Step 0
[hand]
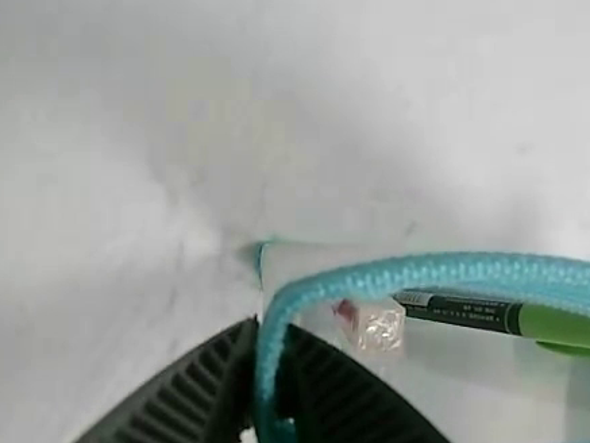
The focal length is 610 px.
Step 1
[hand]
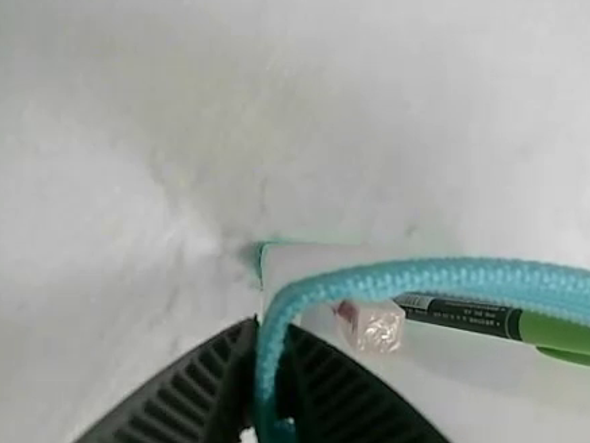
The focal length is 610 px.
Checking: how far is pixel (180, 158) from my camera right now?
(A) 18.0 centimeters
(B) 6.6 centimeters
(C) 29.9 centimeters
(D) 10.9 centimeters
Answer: C
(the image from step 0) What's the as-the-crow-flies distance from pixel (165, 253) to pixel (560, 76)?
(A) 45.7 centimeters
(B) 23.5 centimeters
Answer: B
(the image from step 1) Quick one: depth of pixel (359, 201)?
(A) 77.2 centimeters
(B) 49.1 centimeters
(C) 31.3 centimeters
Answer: C
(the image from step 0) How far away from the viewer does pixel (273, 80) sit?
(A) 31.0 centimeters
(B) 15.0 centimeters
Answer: A
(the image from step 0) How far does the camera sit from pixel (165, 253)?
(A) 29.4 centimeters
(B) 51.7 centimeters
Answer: A
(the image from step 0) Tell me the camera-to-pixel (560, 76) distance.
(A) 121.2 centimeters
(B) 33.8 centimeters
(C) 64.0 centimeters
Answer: B
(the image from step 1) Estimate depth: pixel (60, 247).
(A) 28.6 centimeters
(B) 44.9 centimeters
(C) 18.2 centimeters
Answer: A
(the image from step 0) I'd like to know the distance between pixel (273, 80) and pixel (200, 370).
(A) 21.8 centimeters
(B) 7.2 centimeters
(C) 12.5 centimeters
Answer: A
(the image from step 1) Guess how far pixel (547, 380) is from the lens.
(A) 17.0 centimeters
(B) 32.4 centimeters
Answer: B
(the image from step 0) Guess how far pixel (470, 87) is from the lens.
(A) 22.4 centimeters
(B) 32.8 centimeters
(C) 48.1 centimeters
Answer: B
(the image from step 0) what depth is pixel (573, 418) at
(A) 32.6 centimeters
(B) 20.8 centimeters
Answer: A
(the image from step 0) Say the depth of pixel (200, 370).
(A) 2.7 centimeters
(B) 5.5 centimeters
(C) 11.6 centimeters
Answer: C
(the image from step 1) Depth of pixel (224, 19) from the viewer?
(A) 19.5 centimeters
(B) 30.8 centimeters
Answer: B
